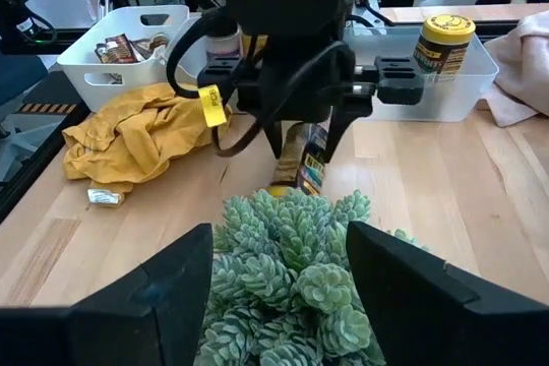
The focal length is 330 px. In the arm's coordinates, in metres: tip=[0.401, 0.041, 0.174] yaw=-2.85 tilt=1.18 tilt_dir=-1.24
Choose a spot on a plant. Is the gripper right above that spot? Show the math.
Plant: at (293, 265)
Going straight down, the gripper lands at: (279, 305)
Offset right in the image ≈ 0.008 m
Offset up in the image ≈ 0.019 m
Image right, in the arm's axes = (cos(yaw), sin(yaw)) = (cos(-2.85), sin(-2.85)) = (-0.958, -0.287)
Image up, in the arm's axes = (-sin(yaw), cos(yaw)) = (0.287, -0.958)
Move = offset right × image right + offset up × image up = 0.008 × (-0.958, -0.287) + 0.019 × (0.287, -0.958) = (-0.002, -0.020) m
Target = tip + move = (0.401, 0.041) + (-0.002, -0.020) = (0.399, 0.021) m
Length of the move = √((-0.002)² + (-0.020)²) = 0.02010 m
Lined up (within 0.02 m)? 0.02010 ≥ 0.02, so no
